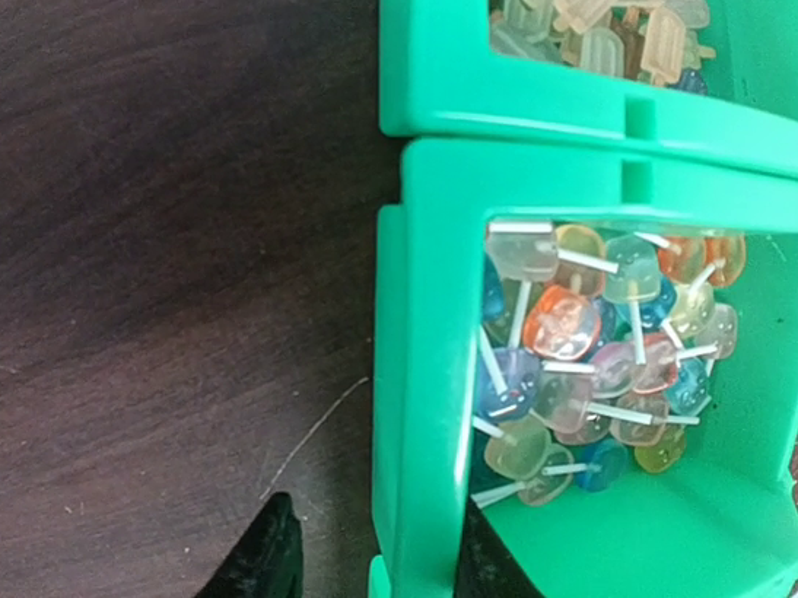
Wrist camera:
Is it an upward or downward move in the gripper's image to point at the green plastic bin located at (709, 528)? down
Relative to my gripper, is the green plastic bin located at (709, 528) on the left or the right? right
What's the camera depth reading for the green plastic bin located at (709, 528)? 4.9 in
